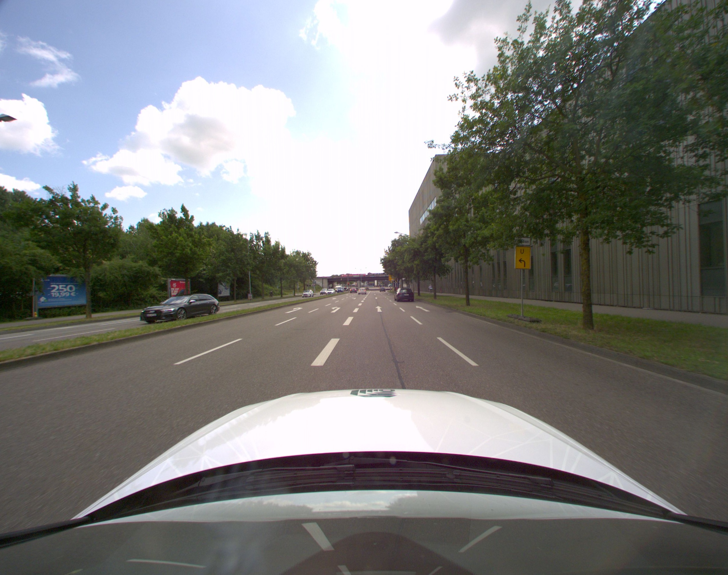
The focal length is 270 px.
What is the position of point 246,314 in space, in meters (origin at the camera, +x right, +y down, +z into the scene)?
(-6.86, 1.56, 15.19)

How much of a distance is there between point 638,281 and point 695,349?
10.8 m

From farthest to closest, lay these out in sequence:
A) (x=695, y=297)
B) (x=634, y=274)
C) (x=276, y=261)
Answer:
(x=276, y=261), (x=634, y=274), (x=695, y=297)

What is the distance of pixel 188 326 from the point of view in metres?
10.5

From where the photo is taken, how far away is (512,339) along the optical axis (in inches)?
304

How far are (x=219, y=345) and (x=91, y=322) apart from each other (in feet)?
56.5

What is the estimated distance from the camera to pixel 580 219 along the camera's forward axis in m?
8.14

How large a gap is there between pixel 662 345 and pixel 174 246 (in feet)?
109

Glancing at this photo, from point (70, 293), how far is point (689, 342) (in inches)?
1558

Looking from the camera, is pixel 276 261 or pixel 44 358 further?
pixel 276 261

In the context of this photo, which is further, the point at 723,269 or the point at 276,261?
the point at 276,261

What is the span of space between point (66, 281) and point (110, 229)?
12.0 meters

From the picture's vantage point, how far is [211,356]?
610cm

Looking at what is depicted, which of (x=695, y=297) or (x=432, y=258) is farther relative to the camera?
(x=432, y=258)

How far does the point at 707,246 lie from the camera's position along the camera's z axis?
36.0 ft

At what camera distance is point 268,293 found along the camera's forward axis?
66343 mm

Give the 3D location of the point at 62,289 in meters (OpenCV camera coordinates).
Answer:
(-27.46, 0.31, 24.37)

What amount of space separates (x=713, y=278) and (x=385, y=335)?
13158mm

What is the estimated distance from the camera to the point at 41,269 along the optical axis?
22.9m

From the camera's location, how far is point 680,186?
7.25 meters

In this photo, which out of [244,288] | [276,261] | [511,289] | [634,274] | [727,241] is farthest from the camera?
[244,288]

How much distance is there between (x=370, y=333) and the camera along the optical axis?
29.1 feet

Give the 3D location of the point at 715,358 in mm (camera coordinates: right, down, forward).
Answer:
(6332, 1306, 4977)
